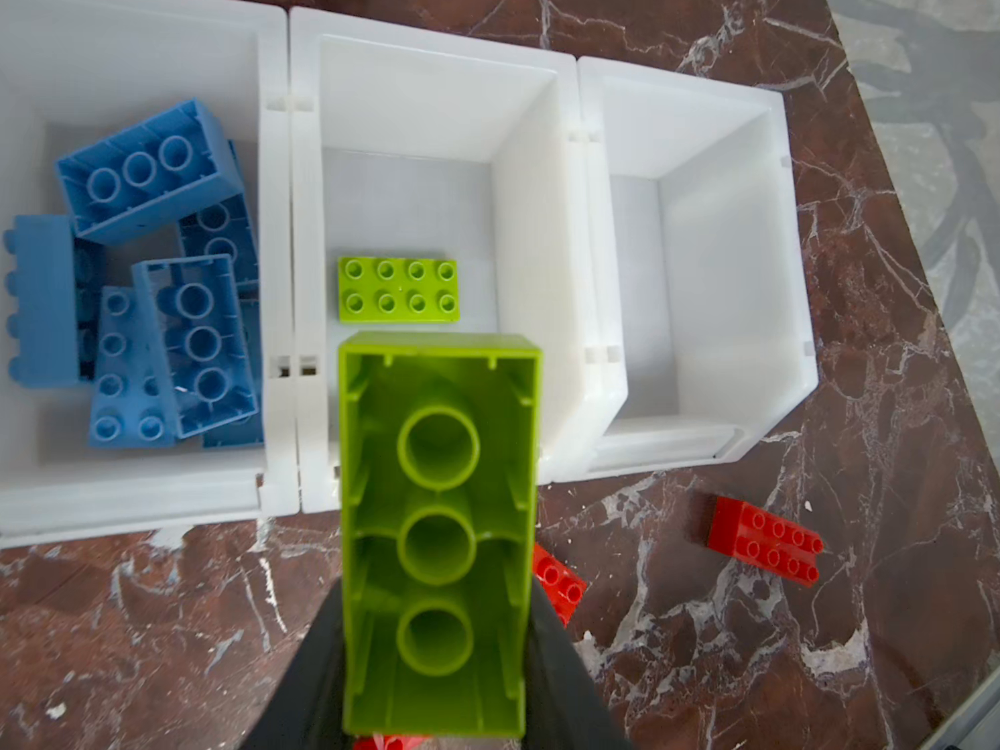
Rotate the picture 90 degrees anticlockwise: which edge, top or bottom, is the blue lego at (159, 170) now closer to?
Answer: bottom
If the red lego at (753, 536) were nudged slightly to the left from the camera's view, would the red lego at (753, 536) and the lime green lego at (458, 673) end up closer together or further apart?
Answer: closer together
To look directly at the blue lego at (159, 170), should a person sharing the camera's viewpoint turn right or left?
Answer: left
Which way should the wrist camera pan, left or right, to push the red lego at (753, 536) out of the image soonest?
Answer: left
